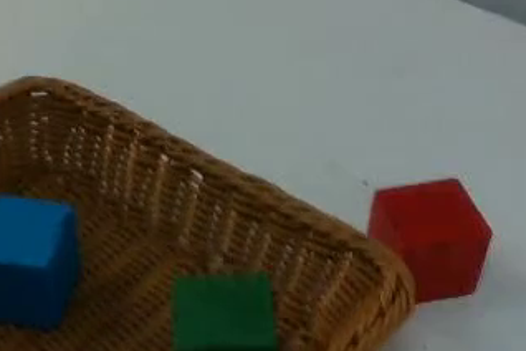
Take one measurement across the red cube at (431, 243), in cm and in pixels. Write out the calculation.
Real size ≈ 6.4 cm
Edges: (422, 184), (441, 297)
Apparent size = √((441 - 422)² + (297 - 184)²) = 115 px
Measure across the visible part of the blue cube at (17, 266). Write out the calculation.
Real size ≈ 6.9 cm
Edges: (9, 324), (27, 199)
Apparent size = √((27 - 9)² + (324 - 199)²) = 126 px
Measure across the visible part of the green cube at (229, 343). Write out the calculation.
Real size ≈ 4.8 cm
Edges: (175, 346), (277, 341)
Apparent size = √((277 - 175)² + (346 - 341)²) = 102 px
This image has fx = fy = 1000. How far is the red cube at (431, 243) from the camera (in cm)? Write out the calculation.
Depth = focal length × real size / apparent size = 1000 × 6.4 / 115 = 55.7 cm
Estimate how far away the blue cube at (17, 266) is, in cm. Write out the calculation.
Depth = focal length × real size / apparent size = 1000 × 6.9 / 126 = 54.8 cm
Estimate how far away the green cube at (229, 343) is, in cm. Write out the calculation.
Depth = focal length × real size / apparent size = 1000 × 4.8 / 102 = 47.1 cm
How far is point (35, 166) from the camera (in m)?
0.64
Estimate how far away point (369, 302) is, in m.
0.49
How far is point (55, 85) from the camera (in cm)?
62.5
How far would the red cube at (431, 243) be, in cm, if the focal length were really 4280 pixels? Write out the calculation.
Depth = focal length × real size / apparent size = 4280 × 6.4 / 115 = 238.2 cm
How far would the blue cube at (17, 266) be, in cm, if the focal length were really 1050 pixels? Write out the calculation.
Depth = focal length × real size / apparent size = 1050 × 6.9 / 126 = 57.5 cm
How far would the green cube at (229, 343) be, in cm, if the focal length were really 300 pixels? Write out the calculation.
Depth = focal length × real size / apparent size = 300 × 4.8 / 102 = 14.1 cm
